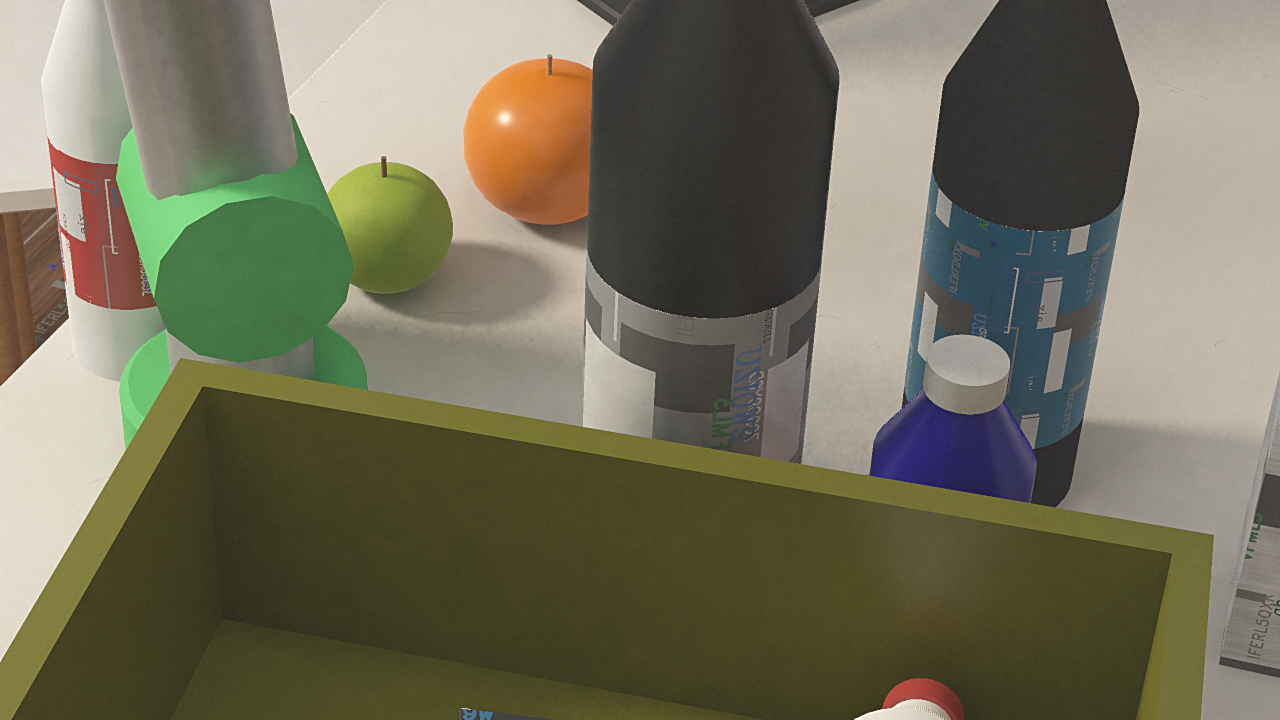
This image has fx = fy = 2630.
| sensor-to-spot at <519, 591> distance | 98.9 centimetres. |
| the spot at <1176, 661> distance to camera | 86.7 centimetres. |
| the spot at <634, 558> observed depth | 96.6 centimetres. |
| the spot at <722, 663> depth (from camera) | 98.8 centimetres. |
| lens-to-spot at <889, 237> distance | 126.2 centimetres. |
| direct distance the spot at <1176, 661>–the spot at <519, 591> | 25.4 centimetres. |
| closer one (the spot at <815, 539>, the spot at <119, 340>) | The spot at <815, 539>. |
